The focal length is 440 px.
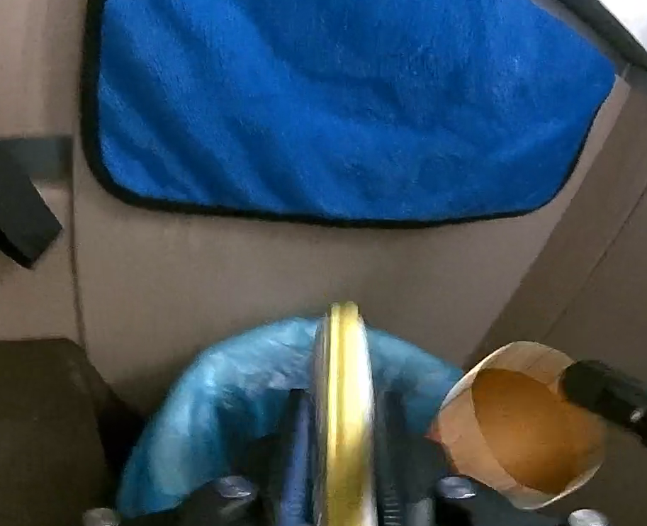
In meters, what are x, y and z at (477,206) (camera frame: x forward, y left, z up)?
(0.300, -0.111, 0.042)

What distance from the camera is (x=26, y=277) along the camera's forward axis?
0.201 meters

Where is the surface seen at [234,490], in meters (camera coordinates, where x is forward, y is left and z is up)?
(0.075, 0.018, -0.044)

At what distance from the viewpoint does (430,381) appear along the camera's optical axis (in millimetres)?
289

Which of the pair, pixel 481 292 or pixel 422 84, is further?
pixel 481 292

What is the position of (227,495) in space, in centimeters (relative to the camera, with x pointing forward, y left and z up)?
(7.3, 1.9, -4.4)

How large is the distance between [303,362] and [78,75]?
0.208 meters

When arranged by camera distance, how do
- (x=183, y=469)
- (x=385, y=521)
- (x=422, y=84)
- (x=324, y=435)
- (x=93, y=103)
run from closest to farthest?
(x=385, y=521) < (x=324, y=435) < (x=93, y=103) < (x=183, y=469) < (x=422, y=84)

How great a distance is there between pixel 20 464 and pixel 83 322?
9.6 centimetres

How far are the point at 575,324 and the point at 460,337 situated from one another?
0.125 m

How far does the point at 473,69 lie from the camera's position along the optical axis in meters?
0.218

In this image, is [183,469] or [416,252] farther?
[416,252]

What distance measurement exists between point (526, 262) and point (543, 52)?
0.234 m

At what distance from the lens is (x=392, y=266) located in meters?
0.322

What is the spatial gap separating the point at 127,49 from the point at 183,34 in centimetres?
2.4

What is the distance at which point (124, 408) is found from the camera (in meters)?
0.282

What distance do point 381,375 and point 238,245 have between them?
129 mm

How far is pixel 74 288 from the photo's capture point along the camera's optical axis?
0.220 m

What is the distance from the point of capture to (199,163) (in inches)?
7.61

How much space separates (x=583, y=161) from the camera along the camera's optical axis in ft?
1.133

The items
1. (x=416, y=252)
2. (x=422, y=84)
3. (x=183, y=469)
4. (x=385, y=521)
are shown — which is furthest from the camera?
(x=416, y=252)

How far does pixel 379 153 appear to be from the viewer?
0.233 meters

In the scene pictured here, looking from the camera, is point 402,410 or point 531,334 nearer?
point 402,410
